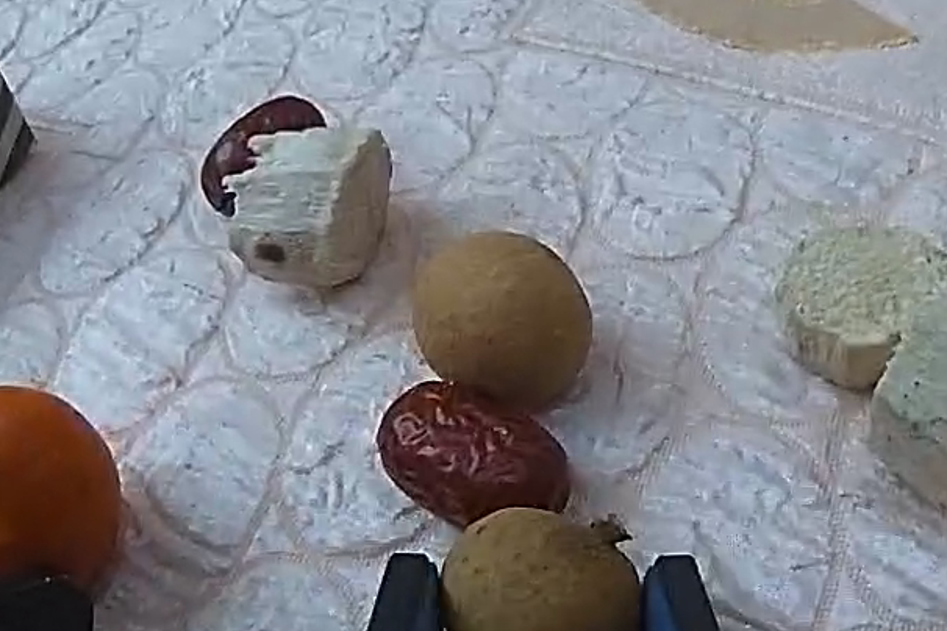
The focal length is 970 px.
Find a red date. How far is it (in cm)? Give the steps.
Position in the image: (472, 455)
Edges: (378, 424), (566, 501)
Apparent span = √((566 − 378)² + (501 − 424)²) = 203 px
Real span ≈ 2.9 cm
Distance from the camera = focal length × real span / apparent span = 970 × 2.9 / 203 = 13.9 cm
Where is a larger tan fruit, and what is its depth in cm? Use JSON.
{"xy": [503, 322], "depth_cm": 13.8}
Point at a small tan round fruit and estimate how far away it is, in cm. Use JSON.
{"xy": [543, 603], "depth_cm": 11.1}
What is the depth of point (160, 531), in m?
0.145
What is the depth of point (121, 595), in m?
0.138
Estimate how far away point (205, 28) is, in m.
0.235
